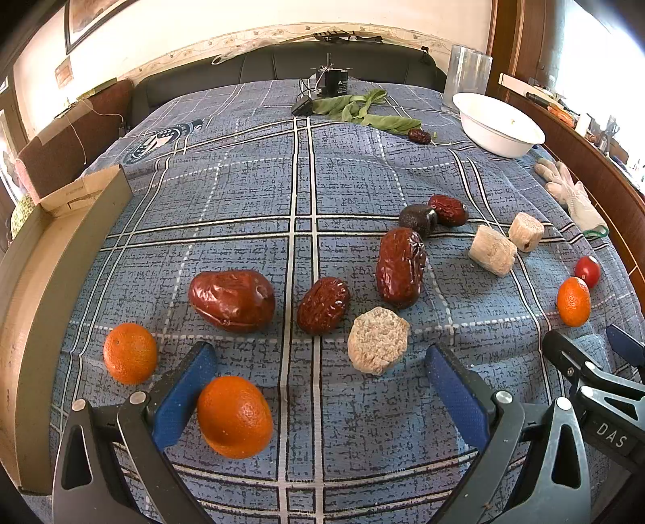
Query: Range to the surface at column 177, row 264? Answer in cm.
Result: Looking through the camera, the surface at column 177, row 264 is about 14.3 cm away.
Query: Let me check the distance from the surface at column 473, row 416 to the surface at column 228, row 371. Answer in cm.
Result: The 3D distance between the surface at column 473, row 416 and the surface at column 228, row 371 comes to 10.4 cm.
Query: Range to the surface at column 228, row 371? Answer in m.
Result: The distance between the lens and the surface at column 228, row 371 is 0.106 m.
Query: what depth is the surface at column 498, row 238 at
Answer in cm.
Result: From the lens, the surface at column 498, row 238 is about 12.5 cm away.
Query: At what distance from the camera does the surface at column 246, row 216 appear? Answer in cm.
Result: From the viewpoint of this photo, the surface at column 246, row 216 is 16.7 cm away.
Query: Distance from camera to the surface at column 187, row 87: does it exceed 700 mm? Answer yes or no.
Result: yes
